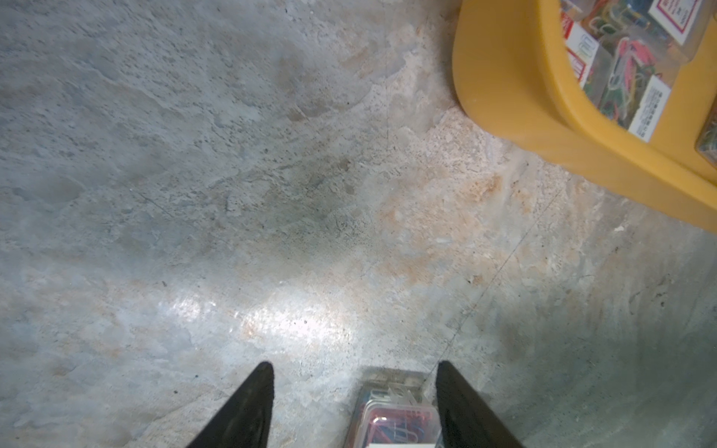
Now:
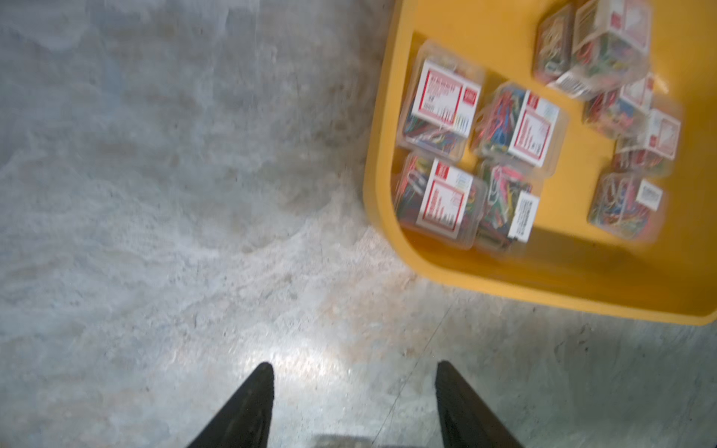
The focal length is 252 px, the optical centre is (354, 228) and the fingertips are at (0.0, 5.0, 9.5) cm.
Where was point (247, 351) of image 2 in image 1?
[289, 253]
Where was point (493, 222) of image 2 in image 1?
[609, 116]
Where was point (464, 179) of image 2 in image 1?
[589, 45]
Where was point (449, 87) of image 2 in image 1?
out of view
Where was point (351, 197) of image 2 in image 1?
[431, 65]
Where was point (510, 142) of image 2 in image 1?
[651, 1]
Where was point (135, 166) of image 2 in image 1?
out of view
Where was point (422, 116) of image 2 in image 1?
out of view
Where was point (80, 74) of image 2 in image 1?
out of view
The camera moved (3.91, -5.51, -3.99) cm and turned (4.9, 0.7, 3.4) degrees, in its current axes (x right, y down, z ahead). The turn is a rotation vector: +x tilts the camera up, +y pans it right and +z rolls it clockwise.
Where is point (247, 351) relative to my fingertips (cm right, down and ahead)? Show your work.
In image 1: (289, 253)
Lens distortion: small, but non-square pixels can throw off triangulation
Depth by eye ≈ 17.8 cm
Right of the camera ≈ -7.5 cm
Down from the camera ≈ 8.1 cm
Offset = (right, down, depth) - fingertips = (-7.5, 8.1, 17.8) - (0.0, 5.0, 9.5) = (-7.5, 3.1, 8.3) cm
Is that point where the fingertips would close? no
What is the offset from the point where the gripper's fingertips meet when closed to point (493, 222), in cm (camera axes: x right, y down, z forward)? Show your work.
In image 1: (609, 116)
Lens distortion: small
Without the rotation = (609, 116) rotated by (-4.9, -0.7, -3.4) degrees = (588, 128)
Parallax in x = 588 - 493 = 95 px
Pixels from centre = 588 - 354 = 234 px
Depth = (focal length · move right - pixels from centre · move ahead) / parallax = (252 · 3.91 - 234 · (-3.99)) / 95 = (985.32 - (-933.66)) / 95 = 1918.98 / 95 = 20.2 cm
Right of the camera = (x - centre x) · depth / focal length = (493 - 354) · 20.2 / 252 = 11.1 cm
Down from the camera = (y - centre y) · depth / focal length = (222 - 228) · 20.2 / 252 = -0.5 cm
Offset = (right, down, depth) - fingertips = (11.1, -0.5, 20.2) - (0.0, 5.0, 9.5) = (11.1, -5.5, 10.7) cm
Is that point where the fingertips would close? no
